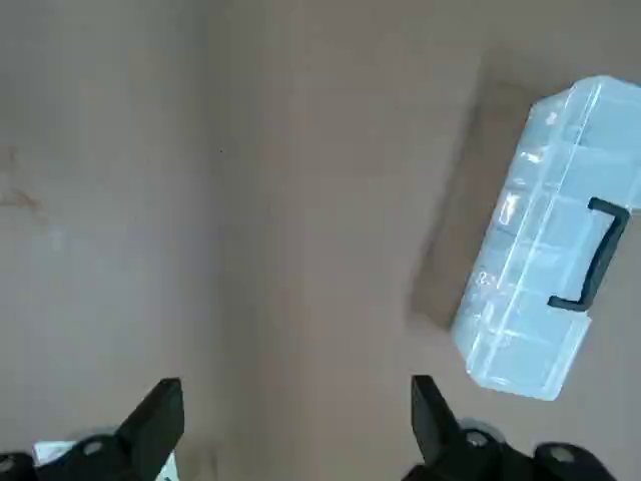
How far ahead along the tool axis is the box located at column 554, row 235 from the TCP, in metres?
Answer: 0.311 metres
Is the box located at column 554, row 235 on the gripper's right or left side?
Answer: right
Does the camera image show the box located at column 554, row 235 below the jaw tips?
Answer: no
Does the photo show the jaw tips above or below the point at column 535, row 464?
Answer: above
